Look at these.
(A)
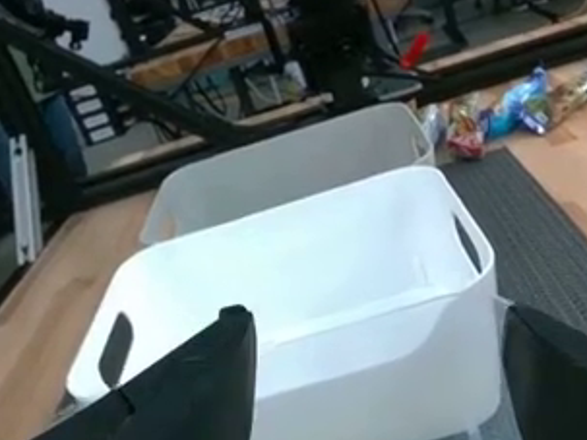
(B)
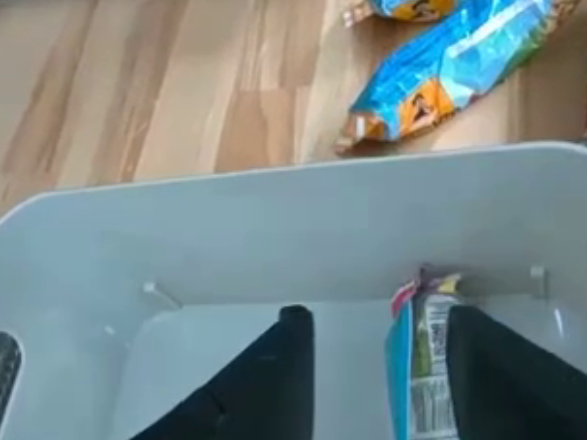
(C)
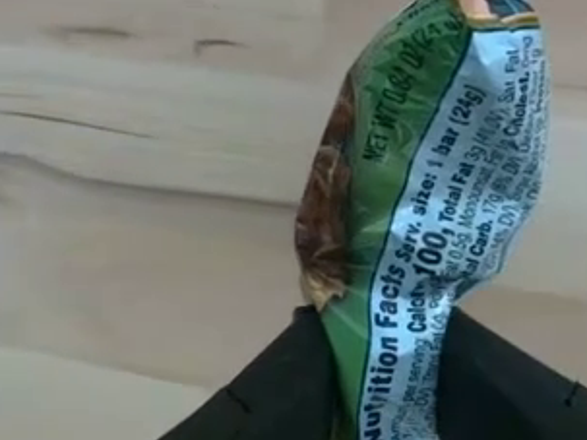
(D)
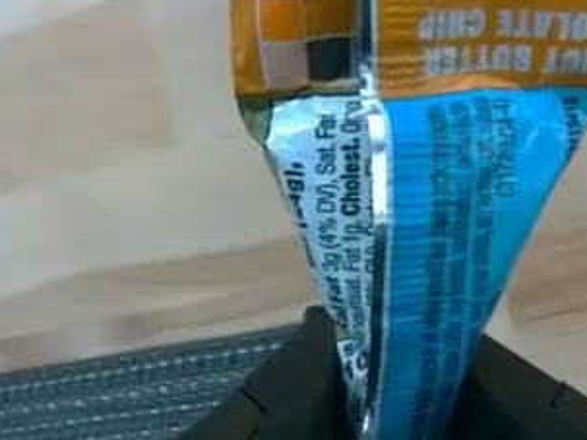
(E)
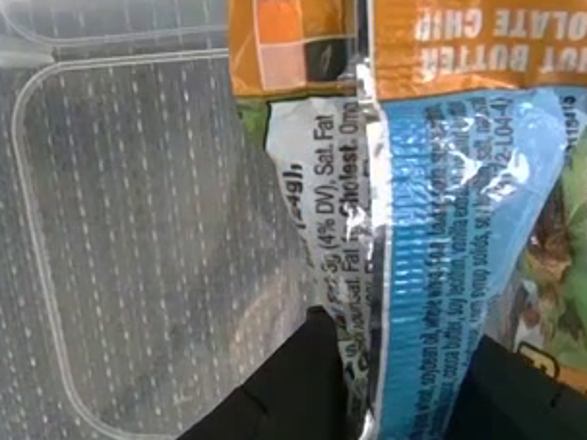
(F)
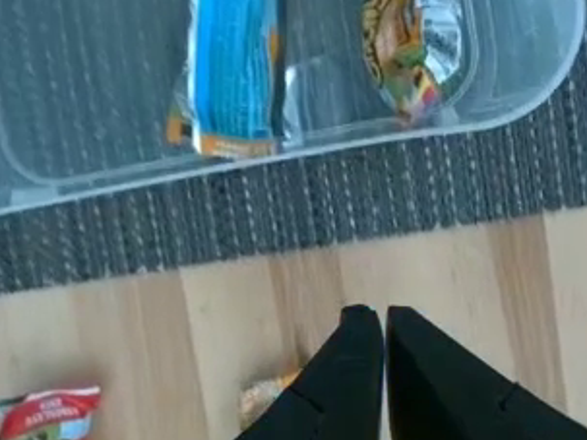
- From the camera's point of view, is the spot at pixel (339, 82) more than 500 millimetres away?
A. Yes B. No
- B
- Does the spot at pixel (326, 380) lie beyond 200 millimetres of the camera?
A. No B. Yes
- A
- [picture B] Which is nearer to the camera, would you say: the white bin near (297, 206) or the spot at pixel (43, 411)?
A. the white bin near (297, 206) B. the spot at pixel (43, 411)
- A
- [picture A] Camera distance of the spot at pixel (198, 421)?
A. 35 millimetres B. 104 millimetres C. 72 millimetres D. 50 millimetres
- C
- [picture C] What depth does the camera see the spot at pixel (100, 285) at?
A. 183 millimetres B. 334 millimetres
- A
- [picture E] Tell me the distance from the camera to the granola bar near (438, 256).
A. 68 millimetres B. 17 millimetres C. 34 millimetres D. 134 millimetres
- A
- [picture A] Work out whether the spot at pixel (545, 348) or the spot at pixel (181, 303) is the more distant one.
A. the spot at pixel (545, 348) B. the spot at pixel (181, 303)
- B
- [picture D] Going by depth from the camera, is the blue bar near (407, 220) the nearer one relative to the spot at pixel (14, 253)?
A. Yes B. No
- A
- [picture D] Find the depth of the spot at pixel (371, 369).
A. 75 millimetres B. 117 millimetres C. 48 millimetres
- A
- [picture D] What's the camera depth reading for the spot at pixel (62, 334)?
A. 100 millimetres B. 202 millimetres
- B
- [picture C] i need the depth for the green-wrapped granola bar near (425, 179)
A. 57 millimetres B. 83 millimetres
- B
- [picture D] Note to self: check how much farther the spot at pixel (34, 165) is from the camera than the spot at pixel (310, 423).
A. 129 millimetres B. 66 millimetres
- A
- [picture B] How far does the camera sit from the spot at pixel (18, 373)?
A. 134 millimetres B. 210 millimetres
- B
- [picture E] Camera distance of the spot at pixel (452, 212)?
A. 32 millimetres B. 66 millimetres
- B
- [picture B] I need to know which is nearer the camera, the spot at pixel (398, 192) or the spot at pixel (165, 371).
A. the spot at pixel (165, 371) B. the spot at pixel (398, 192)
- B
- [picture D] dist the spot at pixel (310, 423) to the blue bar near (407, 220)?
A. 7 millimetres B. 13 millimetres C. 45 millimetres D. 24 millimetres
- D
